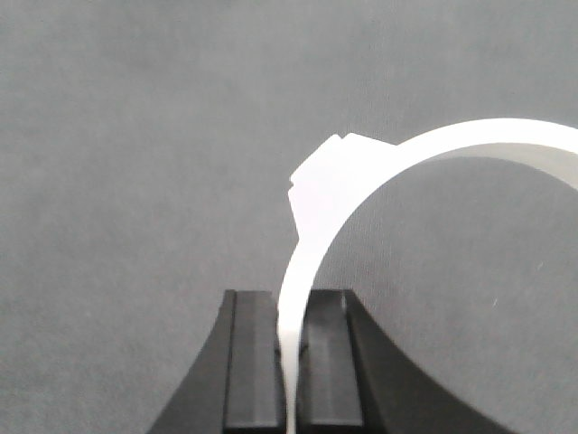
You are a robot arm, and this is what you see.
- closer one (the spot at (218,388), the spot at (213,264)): spot at (218,388)
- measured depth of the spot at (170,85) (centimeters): 61.1
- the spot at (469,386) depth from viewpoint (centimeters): 34.6
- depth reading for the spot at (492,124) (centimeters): 11.7
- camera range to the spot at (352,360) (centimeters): 9.2
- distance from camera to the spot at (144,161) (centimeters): 52.6
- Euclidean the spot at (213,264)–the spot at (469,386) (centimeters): 24.2
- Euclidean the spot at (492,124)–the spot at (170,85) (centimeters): 55.7
